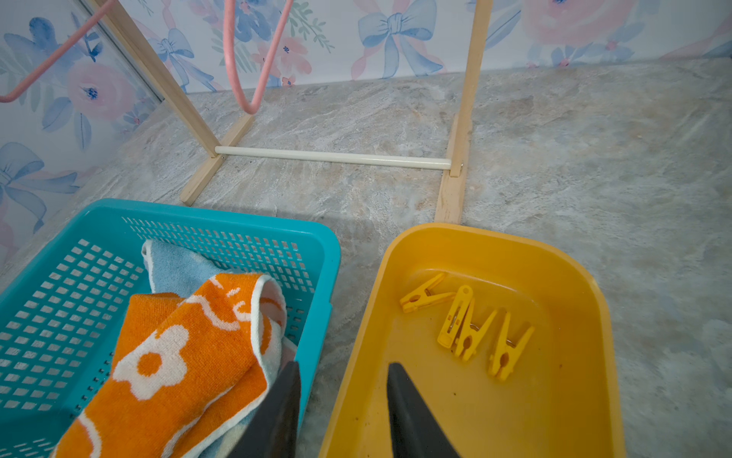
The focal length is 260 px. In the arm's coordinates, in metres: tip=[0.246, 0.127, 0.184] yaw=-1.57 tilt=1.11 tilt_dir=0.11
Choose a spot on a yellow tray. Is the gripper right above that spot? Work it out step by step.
Yellow tray: pixel (554, 416)
Where the gripper would land: (392, 409)
Gap right in the picture ~ 0.127 m
Gap up in the picture ~ -0.004 m
Picture right, in the arm's axes = (cos(yaw), sin(yaw)) = (cos(-1.57), sin(-1.57)) = (0.001, -1.000)
Picture up, in the arm's axes = (-sin(yaw), cos(yaw)) = (1.000, 0.001)
Move = gap right * picture right + gap up * picture up = 0.127 * (0.001, -1.000) + (-0.004) * (1.000, 0.001) = (-0.004, -0.127) m
Goal = tip + move = (0.246, 0.127) + (-0.004, -0.127) = (0.242, 0.000) m
Length of the move = sqrt((-0.004)**2 + (-0.127)**2) = 0.127 m
Lined up (within 0.02 m)? 0.127 >= 0.02, so no
